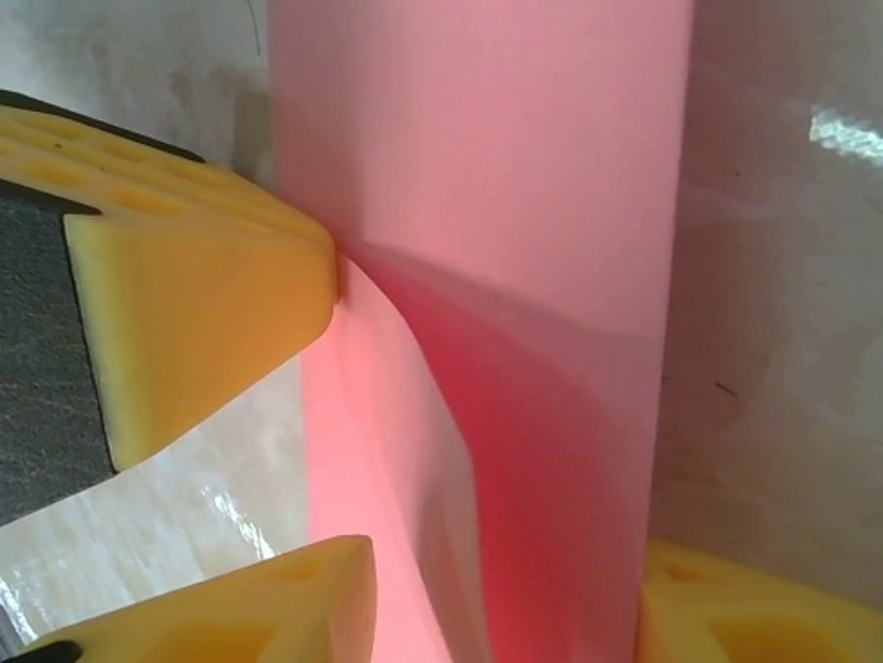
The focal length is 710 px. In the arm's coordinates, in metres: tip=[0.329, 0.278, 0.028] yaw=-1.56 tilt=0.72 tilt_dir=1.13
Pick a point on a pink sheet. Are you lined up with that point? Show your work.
Pink sheet: at (478, 22)
Going straight down, the gripper lands at: (533, 541)
Error right in the picture: about -0.011 m
Error up in the picture: about 0.072 m
Picture right, in the arm's axes = (cos(yaw), sin(yaw)) = (cos(-1.56), sin(-1.56)) = (0.011, -1.000)
Picture up, in the arm's axes = (-sin(yaw), cos(yaw)) = (1.000, 0.011)
Move = error right * picture right + error up * picture up = -0.011 * (0.011, -1.000) + 0.072 * (1.000, 0.011) = (0.072, 0.012) m
Target = tip + move = (0.329, 0.278) + (0.072, 0.012) = (0.401, 0.290) m
Length of the move = sqrt(0.072^2 + 0.012^2) = 0.073 m
Lined up (within 0.02 m)? 0.073 >= 0.02, so no
